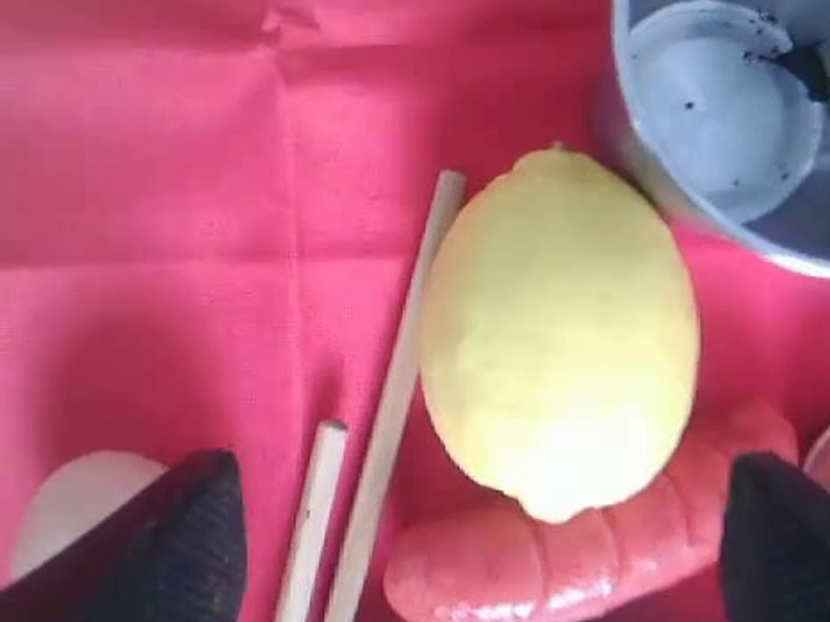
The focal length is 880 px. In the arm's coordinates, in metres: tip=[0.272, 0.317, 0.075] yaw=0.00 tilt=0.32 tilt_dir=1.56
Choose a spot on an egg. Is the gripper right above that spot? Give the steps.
Egg: at (81, 501)
Going straight down, the gripper lands at: (484, 444)
Gap right in the picture ≈ -0.083 m
Gap up in the picture ≈ -0.018 m
Picture right, in the arm's axes = (cos(yaw), sin(yaw)) = (cos(0.00), sin(0.00)) = (1.000, 0.000)
Picture up, in the arm's axes = (-sin(yaw), cos(yaw)) = (0.000, 1.000)
Move = gap right × picture right + gap up × picture up = -0.083 × (1.000, 0.000) + (-0.018) × (0.000, 1.000) = (-0.083, -0.018) m
Target = tip + move = (0.272, 0.317) + (-0.083, -0.018) = (0.189, 0.299) m
Distance to move = √((-0.083)² + (-0.018)²) = 0.085 m
Lined up (within 0.02 m)? 0.085 ≥ 0.02, so no
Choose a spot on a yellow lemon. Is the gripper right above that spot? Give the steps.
Yellow lemon: at (560, 332)
Going straight down, the gripper lands at: (484, 444)
Gap right in the picture ≈ 0.013 m
Gap up in the picture ≈ 0.021 m
Picture right, in the arm's axes = (cos(yaw), sin(yaw)) = (cos(0.00), sin(0.00)) = (1.000, 0.000)
Picture up, in the arm's axes = (-sin(yaw), cos(yaw)) = (0.000, 1.000)
Move = gap right × picture right + gap up × picture up = 0.013 × (1.000, 0.000) + 0.021 × (0.000, 1.000) = (0.013, 0.021) m
Target = tip + move = (0.272, 0.317) + (0.013, 0.021) = (0.285, 0.338) m
Distance to move = √(0.013² + 0.021²) = 0.025 m
Lined up (within 0.02 m)? 0.025 ≥ 0.02, so no
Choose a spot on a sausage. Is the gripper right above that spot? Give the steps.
Sausage: at (574, 562)
Going straight down, the gripper lands at: (484, 444)
Gap right in the picture ≈ 0.019 m
Gap up in the picture ≈ -0.028 m
Picture right, in the arm's axes = (cos(yaw), sin(yaw)) = (cos(0.00), sin(0.00)) = (1.000, 0.000)
Picture up, in the arm's axes = (-sin(yaw), cos(yaw)) = (0.000, 1.000)
Move = gap right × picture right + gap up × picture up = 0.019 × (1.000, 0.000) + (-0.028) × (0.000, 1.000) = (0.019, -0.028) m
Target = tip + move = (0.272, 0.317) + (0.019, -0.028) = (0.291, 0.289) m
Distance to move = √(0.019² + (-0.028)²) = 0.034 m
Lined up (within 0.02 m)? 0.034 ≥ 0.02, so no
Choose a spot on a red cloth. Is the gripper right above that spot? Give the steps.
Red cloth: at (130, 111)
Going straight down, the gripper lands at: (484, 444)
Gap right in the picture ≈ -0.081 m
Gap up in the picture ≈ 0.065 m
Picture right, in the arm's axes = (cos(yaw), sin(yaw)) = (cos(0.00), sin(0.00)) = (1.000, 0.000)
Picture up, in the arm's axes = (-sin(yaw), cos(yaw)) = (0.000, 1.000)
Move = gap right × picture right + gap up × picture up = -0.081 × (1.000, 0.000) + 0.065 × (0.000, 1.000) = (-0.081, 0.065) m
Target = tip + move = (0.272, 0.317) + (-0.081, 0.065) = (0.191, 0.382) m
Distance to move = √((-0.081)² + 0.065²) = 0.104 m
Lined up (within 0.02 m)? 0.104 ≥ 0.02, so no
